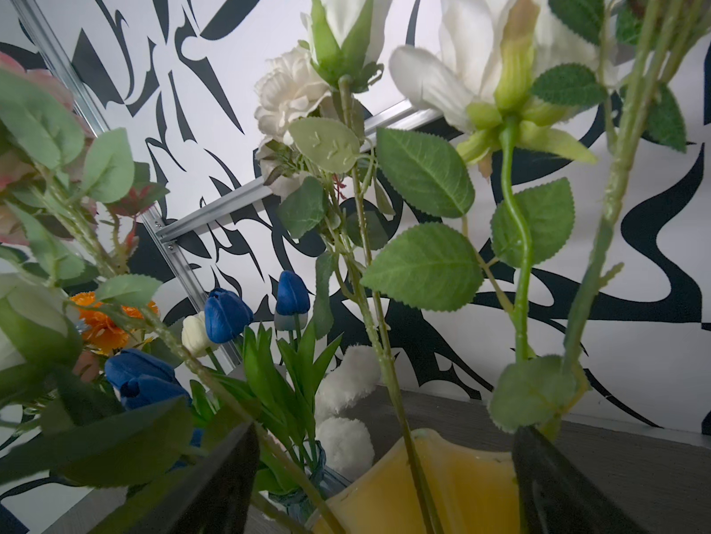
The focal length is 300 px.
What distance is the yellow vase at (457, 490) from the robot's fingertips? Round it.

10 centimeters

